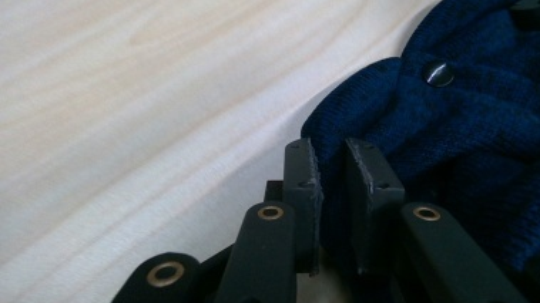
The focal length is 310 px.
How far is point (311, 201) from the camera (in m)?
0.075
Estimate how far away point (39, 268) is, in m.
0.098
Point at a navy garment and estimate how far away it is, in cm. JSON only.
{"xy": [489, 141], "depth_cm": 9.1}
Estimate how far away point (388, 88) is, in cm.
10.8
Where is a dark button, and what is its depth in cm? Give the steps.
Location: (436, 71)
Opposite edges: (422, 73), (453, 73)
Span in the image = 453 - 422 = 31 px
Physical span ~ 1.1 cm
Depth = focal length * physical span / span in the image = 310 * 1.1 / 31 = 11.0 cm
